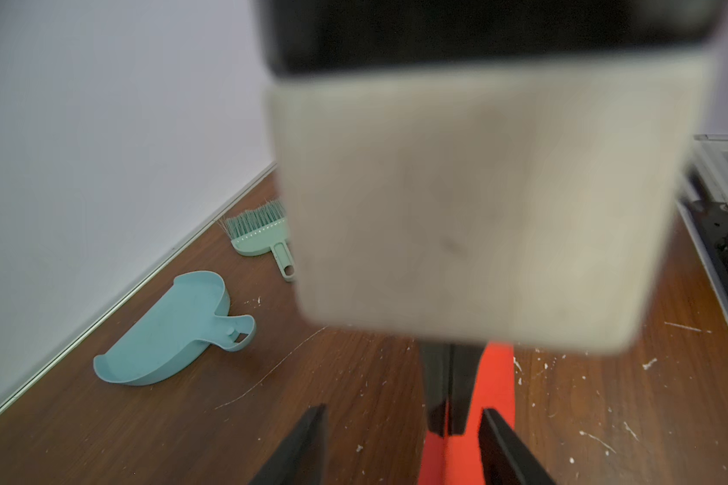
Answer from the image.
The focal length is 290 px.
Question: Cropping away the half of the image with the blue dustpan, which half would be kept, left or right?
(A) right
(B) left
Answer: (A) right

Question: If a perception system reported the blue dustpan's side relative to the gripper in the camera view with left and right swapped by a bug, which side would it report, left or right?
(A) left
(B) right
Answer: (B) right

